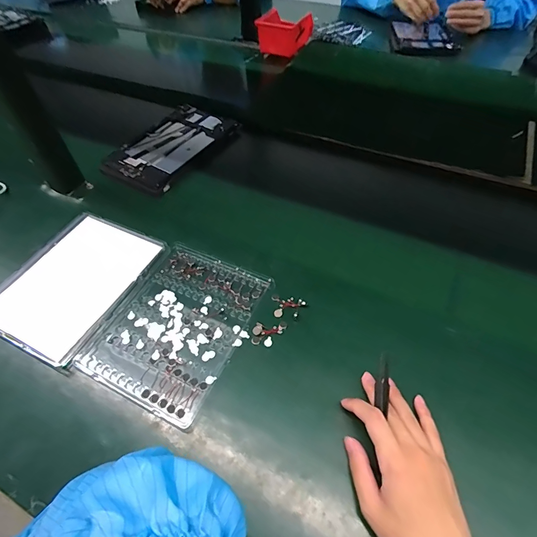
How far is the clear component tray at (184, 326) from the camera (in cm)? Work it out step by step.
Edges: (217, 259), (128, 398)
Real size ≈ 21.2 cm
Apparent size = √((217 - 128)² + (398 - 259)²) = 165 px
Focal length ≈ 350 px
Distance = focal length · real size / apparent size = 350 · 21.2 / 165 = 45.0 cm
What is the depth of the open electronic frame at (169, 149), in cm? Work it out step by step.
Edges: (101, 169), (238, 125)
Real size ≈ 28.3 cm
Apparent size = √((238 - 101)² + (169 - 125)²) = 144 px
Distance = focal length · real size / apparent size = 350 · 28.3 / 144 = 68.8 cm
